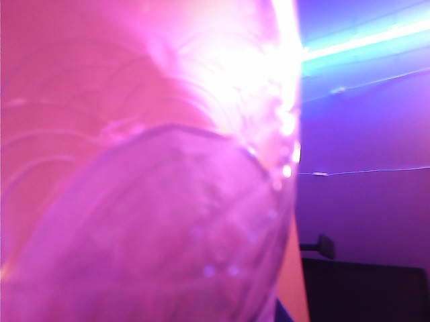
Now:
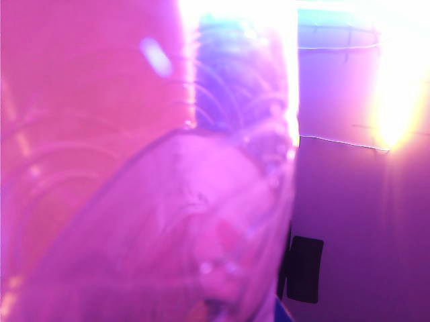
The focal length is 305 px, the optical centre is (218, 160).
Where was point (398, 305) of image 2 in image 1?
out of view
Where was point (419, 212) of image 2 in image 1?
out of view
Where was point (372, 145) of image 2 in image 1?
out of view
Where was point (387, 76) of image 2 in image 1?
out of view
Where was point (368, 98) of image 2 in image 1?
out of view
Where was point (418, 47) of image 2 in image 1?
out of view
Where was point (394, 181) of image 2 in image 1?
out of view
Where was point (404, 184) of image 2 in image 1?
out of view
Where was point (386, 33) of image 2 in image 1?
out of view
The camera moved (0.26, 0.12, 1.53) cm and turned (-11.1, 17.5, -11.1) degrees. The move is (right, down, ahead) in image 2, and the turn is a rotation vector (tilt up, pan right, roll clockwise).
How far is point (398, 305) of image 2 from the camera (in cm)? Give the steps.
Match in image 1: out of view, so can't triangulate
Estimated depth ≈ 157.8 cm
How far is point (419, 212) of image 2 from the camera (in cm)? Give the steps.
Match in image 1: out of view, so can't triangulate
Estimated depth ≈ 147.9 cm
